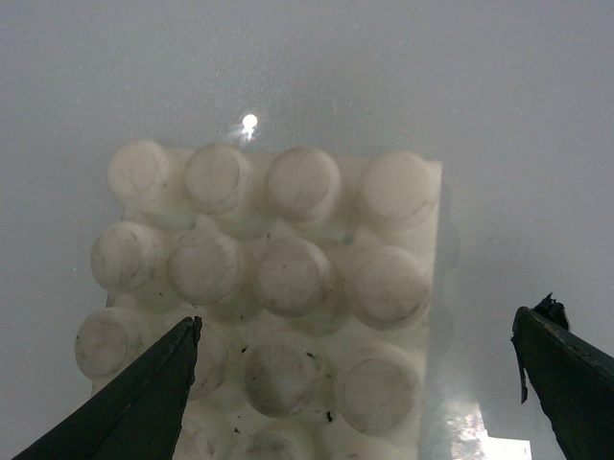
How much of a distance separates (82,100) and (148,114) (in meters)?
0.04

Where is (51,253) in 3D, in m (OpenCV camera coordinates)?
(-0.121, 0.009, 0.178)

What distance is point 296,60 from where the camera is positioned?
166 mm

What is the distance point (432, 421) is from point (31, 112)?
233 mm

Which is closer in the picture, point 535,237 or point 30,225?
point 535,237

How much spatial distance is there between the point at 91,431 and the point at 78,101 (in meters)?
0.18

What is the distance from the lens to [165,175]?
134 millimetres

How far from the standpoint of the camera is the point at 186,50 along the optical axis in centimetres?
17.9

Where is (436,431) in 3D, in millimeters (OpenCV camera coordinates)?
(46, 71, 136)

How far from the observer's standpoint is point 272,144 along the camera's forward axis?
0.16 meters

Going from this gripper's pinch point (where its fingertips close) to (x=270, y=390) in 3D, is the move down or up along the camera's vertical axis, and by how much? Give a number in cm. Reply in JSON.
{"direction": "down", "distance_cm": 2.3}

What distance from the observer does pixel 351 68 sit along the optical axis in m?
0.16

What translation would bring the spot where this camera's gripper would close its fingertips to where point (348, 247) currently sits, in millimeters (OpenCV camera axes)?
(6, -18, 26)

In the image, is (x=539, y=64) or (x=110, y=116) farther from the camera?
(x=110, y=116)

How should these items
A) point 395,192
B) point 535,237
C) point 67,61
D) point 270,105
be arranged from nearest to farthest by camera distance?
point 395,192, point 535,237, point 270,105, point 67,61

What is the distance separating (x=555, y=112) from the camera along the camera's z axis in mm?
142

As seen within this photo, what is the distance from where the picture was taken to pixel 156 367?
7.9 centimetres

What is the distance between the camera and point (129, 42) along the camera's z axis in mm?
186

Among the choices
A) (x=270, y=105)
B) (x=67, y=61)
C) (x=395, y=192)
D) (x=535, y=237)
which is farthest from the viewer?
(x=67, y=61)

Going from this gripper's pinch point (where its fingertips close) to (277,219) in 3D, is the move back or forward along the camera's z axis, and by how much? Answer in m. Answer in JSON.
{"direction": "forward", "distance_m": 0.031}

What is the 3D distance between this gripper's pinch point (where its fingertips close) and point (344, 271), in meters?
0.03

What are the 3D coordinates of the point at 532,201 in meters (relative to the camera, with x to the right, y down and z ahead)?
(0.083, -0.012, 0.139)

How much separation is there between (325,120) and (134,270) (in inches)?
3.73

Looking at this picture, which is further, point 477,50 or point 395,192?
point 477,50

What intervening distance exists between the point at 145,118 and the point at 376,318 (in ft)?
0.47

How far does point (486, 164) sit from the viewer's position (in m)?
0.14

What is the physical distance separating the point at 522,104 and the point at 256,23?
11.8cm
